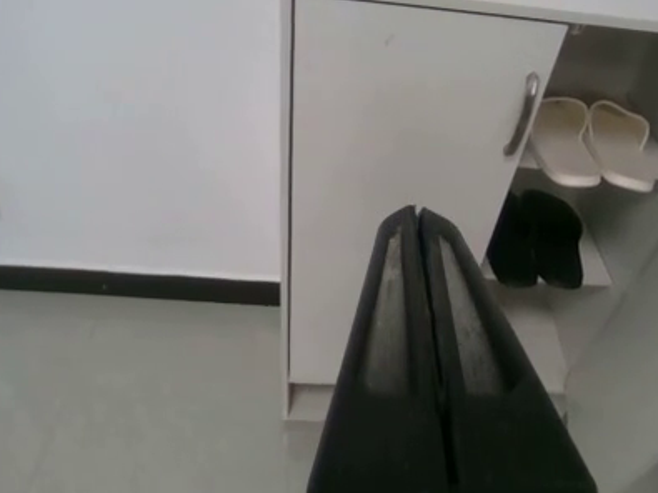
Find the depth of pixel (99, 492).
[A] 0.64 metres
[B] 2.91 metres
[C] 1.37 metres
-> A
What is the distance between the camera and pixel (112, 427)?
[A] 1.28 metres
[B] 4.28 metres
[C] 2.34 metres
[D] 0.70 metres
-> D
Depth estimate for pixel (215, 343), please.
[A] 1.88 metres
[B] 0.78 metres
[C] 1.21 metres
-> B
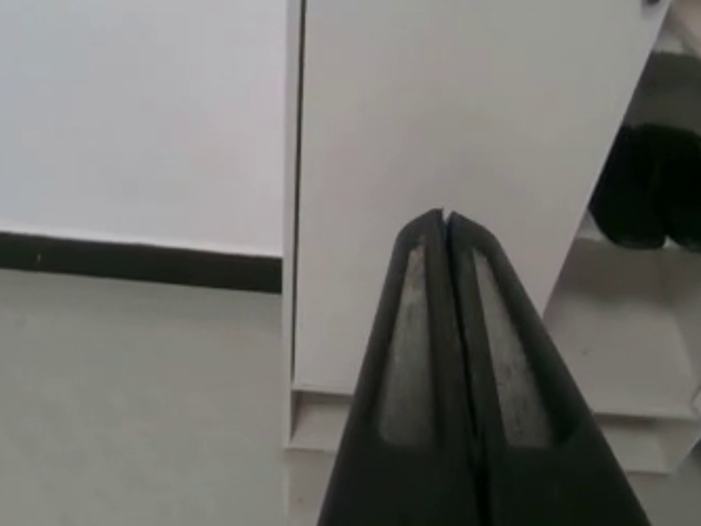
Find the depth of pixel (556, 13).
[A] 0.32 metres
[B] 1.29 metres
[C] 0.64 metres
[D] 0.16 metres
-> A
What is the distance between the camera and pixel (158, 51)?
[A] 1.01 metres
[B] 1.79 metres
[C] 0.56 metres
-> C
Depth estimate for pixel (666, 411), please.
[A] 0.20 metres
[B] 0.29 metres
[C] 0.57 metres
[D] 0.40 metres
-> C
